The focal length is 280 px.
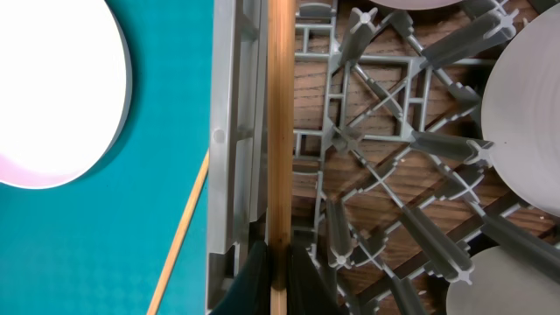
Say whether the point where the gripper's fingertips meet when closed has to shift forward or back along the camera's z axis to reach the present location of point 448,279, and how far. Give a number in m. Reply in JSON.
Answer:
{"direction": "forward", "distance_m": 0.028}

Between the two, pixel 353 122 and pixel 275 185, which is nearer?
pixel 275 185

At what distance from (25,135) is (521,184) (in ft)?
1.19

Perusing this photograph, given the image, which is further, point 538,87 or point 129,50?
point 129,50

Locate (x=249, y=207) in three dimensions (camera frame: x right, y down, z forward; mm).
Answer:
(-16, 30, 164)

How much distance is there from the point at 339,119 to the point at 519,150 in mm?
102

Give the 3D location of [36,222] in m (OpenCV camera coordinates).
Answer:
(-0.226, 0.062, 0.263)

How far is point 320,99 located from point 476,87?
10.2cm

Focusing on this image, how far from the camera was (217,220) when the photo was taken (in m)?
0.13

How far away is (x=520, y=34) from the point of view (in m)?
0.14

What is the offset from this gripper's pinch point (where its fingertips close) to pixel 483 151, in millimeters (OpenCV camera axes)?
(83, -37, 18)

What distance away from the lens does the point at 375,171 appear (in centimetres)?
19.5

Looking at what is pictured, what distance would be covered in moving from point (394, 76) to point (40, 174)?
0.988 feet

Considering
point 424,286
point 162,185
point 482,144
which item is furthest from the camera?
point 162,185

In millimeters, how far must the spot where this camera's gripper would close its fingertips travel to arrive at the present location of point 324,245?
129

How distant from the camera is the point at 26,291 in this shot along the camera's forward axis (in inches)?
10.84

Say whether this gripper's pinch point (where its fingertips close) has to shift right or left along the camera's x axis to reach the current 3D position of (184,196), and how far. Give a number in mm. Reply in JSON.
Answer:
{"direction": "left", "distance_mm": 77}

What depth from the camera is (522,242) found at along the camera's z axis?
15.7 centimetres

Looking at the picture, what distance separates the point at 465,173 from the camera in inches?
7.04

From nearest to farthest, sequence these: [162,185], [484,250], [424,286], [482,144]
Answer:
1. [482,144]
2. [484,250]
3. [424,286]
4. [162,185]

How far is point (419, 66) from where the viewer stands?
18.3cm

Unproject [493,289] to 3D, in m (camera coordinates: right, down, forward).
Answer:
(0.117, 0.072, 0.151)

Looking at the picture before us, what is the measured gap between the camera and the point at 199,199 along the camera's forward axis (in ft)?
0.76

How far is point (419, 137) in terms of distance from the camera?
0.18 m

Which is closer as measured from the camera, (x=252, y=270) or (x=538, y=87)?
(x=252, y=270)

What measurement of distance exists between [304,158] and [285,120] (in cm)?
12.0

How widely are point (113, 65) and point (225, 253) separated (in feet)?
0.62
